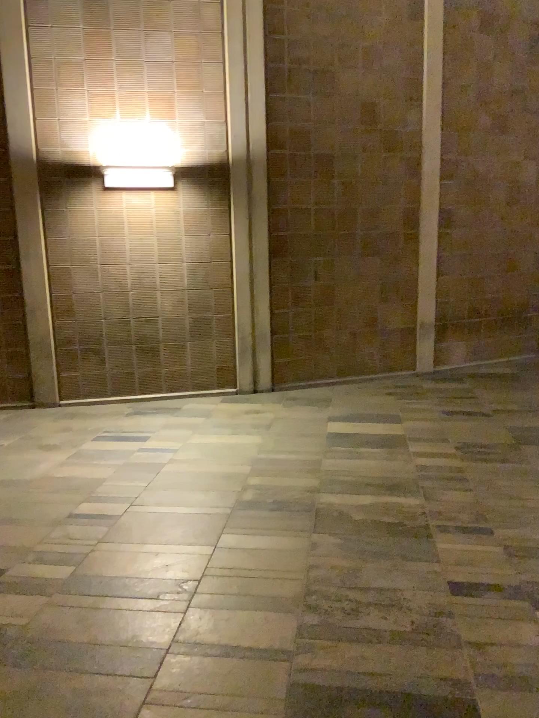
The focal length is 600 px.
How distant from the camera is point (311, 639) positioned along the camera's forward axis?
85.8 inches

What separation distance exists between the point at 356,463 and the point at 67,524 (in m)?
1.84

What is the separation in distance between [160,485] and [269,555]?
110cm

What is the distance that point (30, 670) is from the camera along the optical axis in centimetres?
206

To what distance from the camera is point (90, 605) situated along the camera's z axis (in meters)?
2.42

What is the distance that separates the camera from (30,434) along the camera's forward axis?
465 centimetres

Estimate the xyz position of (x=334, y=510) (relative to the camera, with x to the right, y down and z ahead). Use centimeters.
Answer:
(36, 87, 325)

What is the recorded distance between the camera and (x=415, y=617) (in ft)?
7.53

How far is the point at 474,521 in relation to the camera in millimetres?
3053

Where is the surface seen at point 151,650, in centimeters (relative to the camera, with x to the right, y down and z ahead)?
(-42, 108, 214)

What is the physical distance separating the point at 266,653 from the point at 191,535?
98 cm

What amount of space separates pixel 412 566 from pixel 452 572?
0.55ft

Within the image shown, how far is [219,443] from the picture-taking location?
14.5 feet

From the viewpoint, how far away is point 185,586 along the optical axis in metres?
2.55

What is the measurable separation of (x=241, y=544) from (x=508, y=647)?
1.26 metres

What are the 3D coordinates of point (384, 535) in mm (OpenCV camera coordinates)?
(574, 912, 2943)

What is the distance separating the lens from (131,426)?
4.85 metres
